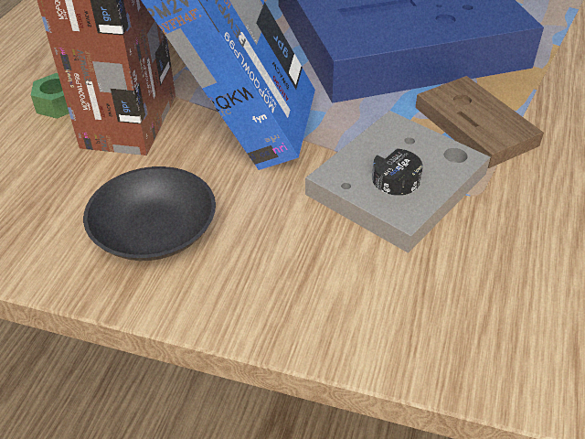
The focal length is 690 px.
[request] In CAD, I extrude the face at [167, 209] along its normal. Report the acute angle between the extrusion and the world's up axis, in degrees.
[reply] 1 deg
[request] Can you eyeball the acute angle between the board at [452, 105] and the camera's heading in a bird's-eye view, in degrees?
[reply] 30 deg
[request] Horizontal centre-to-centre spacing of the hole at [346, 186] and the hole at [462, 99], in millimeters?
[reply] 162mm
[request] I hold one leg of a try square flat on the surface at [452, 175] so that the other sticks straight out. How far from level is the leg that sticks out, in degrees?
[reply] 90 deg
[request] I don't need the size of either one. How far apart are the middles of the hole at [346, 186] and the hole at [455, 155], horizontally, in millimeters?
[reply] 98mm
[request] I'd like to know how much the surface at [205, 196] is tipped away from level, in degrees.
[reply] 56 deg
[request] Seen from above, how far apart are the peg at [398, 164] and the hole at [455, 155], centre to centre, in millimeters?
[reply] 58mm
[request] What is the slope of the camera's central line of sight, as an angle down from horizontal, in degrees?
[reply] 45 deg
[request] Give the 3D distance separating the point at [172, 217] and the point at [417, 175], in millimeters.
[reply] 190mm
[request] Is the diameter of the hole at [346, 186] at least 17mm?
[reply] no
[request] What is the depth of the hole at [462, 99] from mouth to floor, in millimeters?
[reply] 4mm
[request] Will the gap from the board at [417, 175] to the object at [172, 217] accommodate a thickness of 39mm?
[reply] yes
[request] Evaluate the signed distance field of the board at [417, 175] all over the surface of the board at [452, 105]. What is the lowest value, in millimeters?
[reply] 7mm
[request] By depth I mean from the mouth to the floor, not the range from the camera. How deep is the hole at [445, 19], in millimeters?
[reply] 4mm
